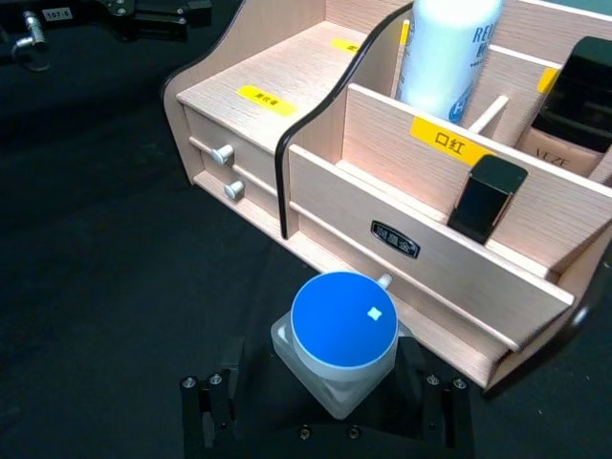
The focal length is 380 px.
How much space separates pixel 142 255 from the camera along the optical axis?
0.927 ft

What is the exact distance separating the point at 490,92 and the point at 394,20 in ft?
0.251

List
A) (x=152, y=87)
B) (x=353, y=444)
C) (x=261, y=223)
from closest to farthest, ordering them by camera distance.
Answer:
(x=353, y=444)
(x=261, y=223)
(x=152, y=87)

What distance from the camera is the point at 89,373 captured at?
228mm

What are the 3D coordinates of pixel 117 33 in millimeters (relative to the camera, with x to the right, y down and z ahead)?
(-144, -151, 288)

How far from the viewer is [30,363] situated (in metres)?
0.231

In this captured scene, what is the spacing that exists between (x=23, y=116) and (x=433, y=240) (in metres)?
0.447

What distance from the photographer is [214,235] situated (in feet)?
0.962

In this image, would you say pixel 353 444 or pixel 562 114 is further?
pixel 562 114

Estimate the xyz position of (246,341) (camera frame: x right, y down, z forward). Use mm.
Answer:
(-36, 71, 239)

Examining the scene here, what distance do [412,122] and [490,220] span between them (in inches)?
3.28

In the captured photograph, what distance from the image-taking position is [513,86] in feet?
0.745

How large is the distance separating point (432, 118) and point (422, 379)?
142 millimetres

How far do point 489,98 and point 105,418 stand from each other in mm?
303

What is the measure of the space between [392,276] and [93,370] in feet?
0.633

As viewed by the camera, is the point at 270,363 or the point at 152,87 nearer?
the point at 270,363

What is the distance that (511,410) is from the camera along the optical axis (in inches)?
8.30

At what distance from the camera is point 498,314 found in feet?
0.603

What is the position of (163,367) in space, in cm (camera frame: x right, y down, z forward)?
(-8.6, 8.5, 23.0)

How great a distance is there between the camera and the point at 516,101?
0.231 m

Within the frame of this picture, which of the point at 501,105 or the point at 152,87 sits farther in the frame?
the point at 152,87

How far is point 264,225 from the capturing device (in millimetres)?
295

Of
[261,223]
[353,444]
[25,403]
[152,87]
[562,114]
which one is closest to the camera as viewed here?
[353,444]
